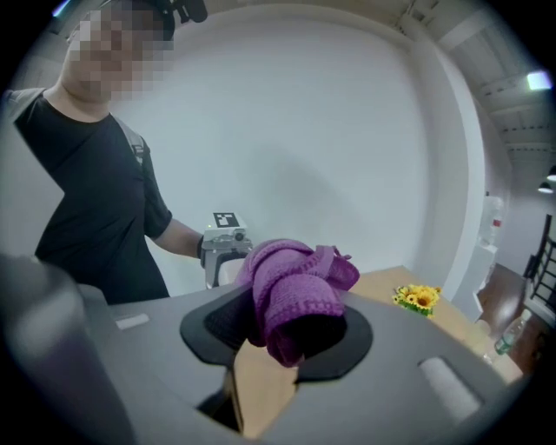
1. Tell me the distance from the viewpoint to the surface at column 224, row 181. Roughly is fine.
0.63 m, roughly.
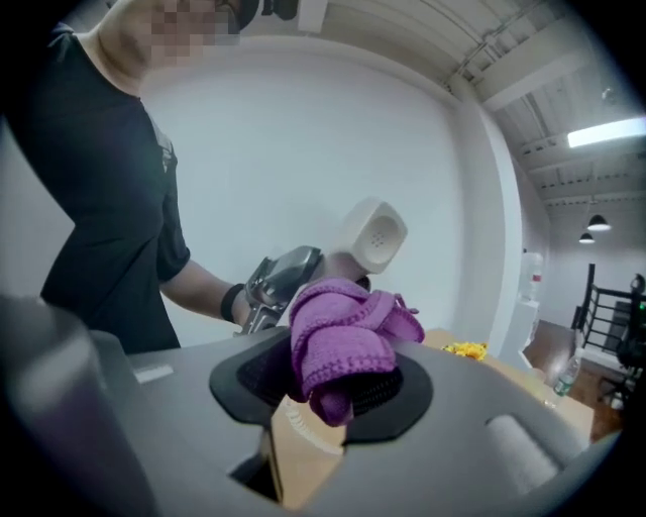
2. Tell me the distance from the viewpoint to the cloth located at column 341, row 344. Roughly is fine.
0.06 m, roughly.
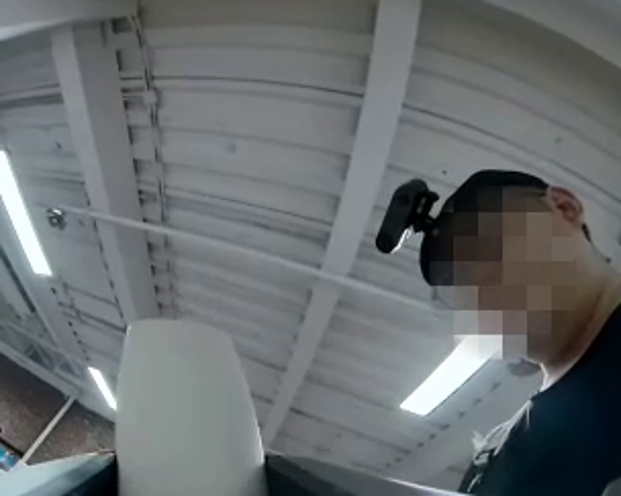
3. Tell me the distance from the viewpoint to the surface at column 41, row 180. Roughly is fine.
2.16 m, roughly.
